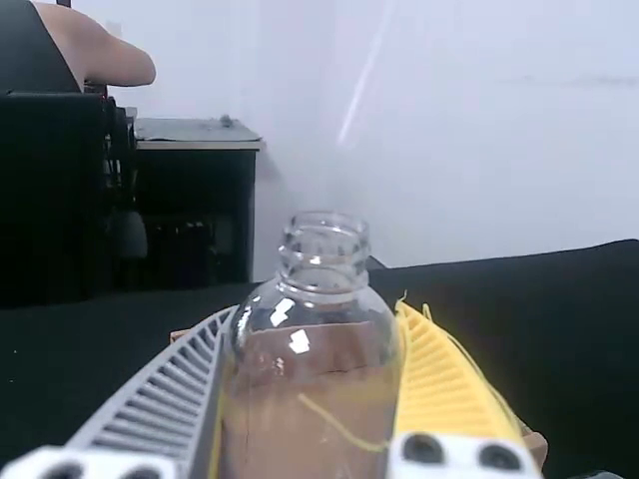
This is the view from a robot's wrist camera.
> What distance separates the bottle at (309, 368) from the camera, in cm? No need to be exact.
about 10 cm
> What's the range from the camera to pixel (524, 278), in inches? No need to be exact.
about 21 in
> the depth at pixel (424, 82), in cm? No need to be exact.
about 121 cm
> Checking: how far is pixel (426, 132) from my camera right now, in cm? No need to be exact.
about 122 cm
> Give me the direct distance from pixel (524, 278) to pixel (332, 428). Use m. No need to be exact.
about 0.50 m
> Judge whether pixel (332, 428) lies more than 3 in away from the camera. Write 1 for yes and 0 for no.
1
